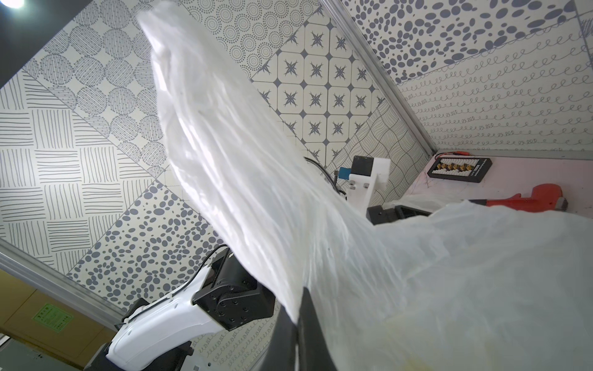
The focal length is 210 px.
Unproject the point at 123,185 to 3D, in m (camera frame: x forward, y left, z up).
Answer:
(0.532, 0.439, -0.011)

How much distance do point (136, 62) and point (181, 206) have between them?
13.68 inches

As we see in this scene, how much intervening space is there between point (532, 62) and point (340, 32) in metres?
0.45

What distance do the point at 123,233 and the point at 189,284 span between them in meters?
0.42

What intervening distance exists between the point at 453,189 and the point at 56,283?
106.6 cm

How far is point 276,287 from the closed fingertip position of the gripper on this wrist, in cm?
1.4

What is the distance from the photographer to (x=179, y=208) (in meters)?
0.57

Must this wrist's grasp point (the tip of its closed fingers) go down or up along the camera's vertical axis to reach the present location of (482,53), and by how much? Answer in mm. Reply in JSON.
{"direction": "up", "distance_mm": 304}

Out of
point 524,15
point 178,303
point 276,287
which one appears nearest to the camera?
point 276,287

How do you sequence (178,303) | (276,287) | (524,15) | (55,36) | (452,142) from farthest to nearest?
(452,142) > (55,36) > (524,15) > (178,303) > (276,287)

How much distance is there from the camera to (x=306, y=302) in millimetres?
81

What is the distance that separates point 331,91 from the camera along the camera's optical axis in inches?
25.50

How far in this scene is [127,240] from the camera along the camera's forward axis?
21.84 inches

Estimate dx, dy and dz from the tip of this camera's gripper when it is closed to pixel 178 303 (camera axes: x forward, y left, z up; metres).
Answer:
(0.149, 0.137, -0.084)

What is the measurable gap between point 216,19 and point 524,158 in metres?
0.83

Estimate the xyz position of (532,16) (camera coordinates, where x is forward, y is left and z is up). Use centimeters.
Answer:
(35.0, -40.5, 26.0)

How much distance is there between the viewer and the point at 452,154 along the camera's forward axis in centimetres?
67.7

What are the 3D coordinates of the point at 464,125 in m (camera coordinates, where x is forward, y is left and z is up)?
(0.600, -0.497, 0.150)

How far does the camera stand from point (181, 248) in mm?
593

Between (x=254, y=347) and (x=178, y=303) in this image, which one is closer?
(x=178, y=303)

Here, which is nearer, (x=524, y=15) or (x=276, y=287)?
(x=276, y=287)

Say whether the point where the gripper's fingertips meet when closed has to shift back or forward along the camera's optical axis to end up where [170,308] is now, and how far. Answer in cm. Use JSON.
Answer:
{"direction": "forward", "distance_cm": 15.1}

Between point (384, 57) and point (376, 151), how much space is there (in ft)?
0.89

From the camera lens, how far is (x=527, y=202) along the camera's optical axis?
16.51 inches

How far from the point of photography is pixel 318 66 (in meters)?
0.63

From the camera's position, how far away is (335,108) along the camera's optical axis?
659 mm

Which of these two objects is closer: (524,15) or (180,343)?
(180,343)
